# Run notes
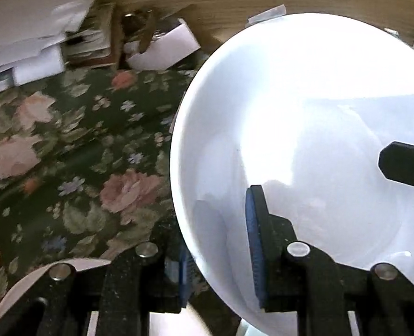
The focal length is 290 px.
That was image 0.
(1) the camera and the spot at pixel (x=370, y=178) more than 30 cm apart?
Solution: Nope
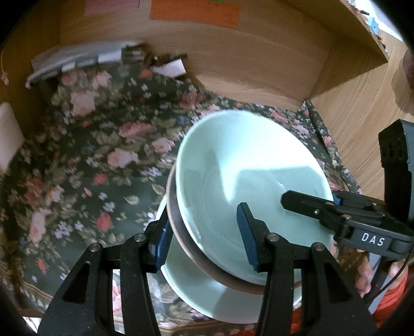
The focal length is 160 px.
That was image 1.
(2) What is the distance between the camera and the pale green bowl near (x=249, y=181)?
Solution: Around 15.0 cm
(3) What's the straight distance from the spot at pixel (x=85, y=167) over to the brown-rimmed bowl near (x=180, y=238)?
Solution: Around 17.9 cm
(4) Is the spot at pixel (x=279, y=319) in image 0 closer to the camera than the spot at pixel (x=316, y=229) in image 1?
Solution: Yep
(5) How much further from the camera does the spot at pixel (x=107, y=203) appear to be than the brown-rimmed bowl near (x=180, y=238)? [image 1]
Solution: Around 6.2 cm
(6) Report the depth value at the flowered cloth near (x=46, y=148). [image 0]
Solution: Around 22.9 cm
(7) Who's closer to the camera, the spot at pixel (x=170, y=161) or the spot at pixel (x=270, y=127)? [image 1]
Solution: The spot at pixel (x=270, y=127)
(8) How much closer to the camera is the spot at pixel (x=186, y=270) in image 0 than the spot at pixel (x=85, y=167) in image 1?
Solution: 9.0 cm
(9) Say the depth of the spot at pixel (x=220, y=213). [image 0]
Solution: Around 11.9 cm
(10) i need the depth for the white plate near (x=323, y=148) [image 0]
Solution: Around 13.5 cm
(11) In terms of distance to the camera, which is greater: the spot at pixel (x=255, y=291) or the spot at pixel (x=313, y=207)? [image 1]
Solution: The spot at pixel (x=313, y=207)
